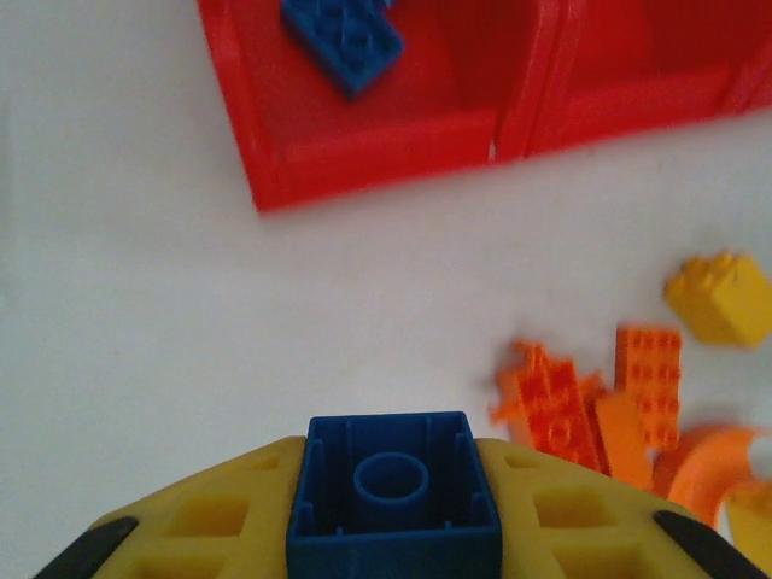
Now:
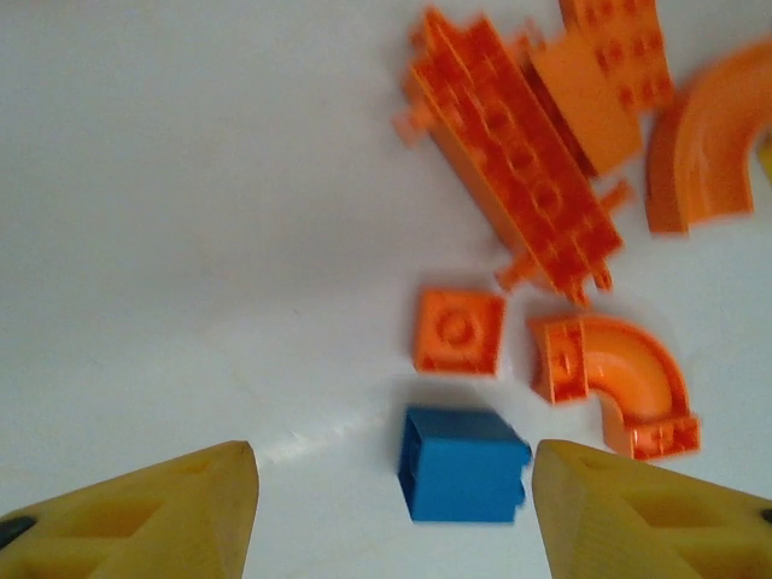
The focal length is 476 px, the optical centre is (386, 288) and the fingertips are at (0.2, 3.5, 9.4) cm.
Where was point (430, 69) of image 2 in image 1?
[525, 383]
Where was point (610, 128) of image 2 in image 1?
[632, 458]
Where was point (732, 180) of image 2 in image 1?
[706, 519]
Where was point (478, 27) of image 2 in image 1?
[565, 366]
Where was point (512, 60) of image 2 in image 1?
[580, 395]
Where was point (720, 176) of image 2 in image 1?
[699, 513]
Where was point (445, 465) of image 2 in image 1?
out of view
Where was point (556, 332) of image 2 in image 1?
out of view
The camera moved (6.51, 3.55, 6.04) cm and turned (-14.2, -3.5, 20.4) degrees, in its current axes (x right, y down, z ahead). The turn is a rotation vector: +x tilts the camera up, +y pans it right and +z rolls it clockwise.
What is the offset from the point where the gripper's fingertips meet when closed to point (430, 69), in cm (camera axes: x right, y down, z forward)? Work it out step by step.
In image 1: (525, 383)
Lens distortion: small
Corrected for the turn = (525, 383) rotated by (14.2, 3.5, -20.4) degrees = (560, 207)
Parallax in y = 207 - 69 = 138 px
Pixels from centre = 207 - 288 = -81 px
Depth = (focal length · move down - pixels from centre · move ahead) / parallax = (476 · 3.55 - (-81) · 6.04) / 138 = (1689.8 - (-489.24)) / 138 = 2179.04 / 138 = 15.8 cm
Right of the camera = (x - centre x) · depth / focal length = (430 - 386) · 15.8 / 476 = 1.5 cm
Down from the camera = (y - centre y) · depth / focal length = (69 - 288) · 15.8 / 476 = -7.3 cm
From the fingertips = (right, down, depth) - fingertips = (1.5, -7.3, 15.8) - (0.2, 3.5, 9.4) = (1.3, -10.8, 6.4) cm
If I closed now, would that point be between the fingertips? no
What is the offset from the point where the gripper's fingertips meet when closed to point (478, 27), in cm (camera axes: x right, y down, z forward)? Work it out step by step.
In image 1: (565, 366)
Lens distortion: small
Corrected for the turn = (565, 366) rotated by (14.2, 3.5, -20.4) degrees = (595, 175)
Parallax in y = 175 - 27 = 148 px
Pixels from centre = 175 - 288 = -113 px
Depth = (focal length · move down - pixels from centre · move ahead) / parallax = (476 · 3.55 - (-113) · 6.04) / 148 = (1689.8 - (-682.52)) / 148 = 2372.32 / 148 = 16.0 cm
Right of the camera = (x - centre x) · depth / focal length = (478 - 386) · 16.0 / 476 = 3.1 cm
Down from the camera = (y - centre y) · depth / focal length = (27 - 288) · 16.0 / 476 = -8.8 cm
From the fingertips = (right, down, depth) - fingertips = (3.1, -8.8, 16.0) - (0.2, 3.5, 9.4) = (2.9, -12.3, 6.6) cm
If I closed now, would that point be between the fingertips? no
